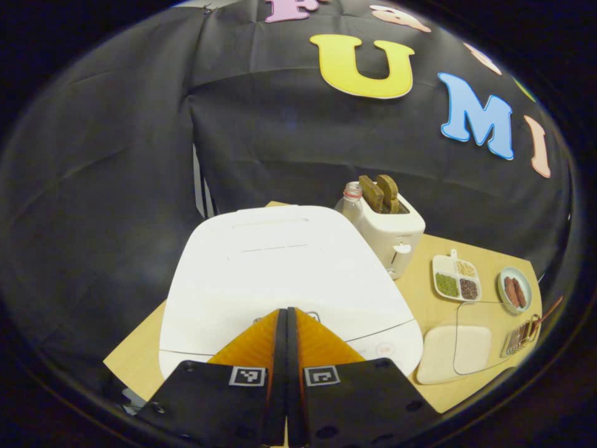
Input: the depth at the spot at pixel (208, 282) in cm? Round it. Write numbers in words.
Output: nineteen centimetres
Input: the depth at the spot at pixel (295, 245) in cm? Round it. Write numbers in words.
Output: twenty-five centimetres
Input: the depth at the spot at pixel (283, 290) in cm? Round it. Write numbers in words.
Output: nineteen centimetres
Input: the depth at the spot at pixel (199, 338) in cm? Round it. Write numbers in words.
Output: thirteen centimetres
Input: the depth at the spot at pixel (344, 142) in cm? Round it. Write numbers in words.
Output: sixty-one centimetres
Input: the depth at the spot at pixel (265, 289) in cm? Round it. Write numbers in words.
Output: nineteen centimetres
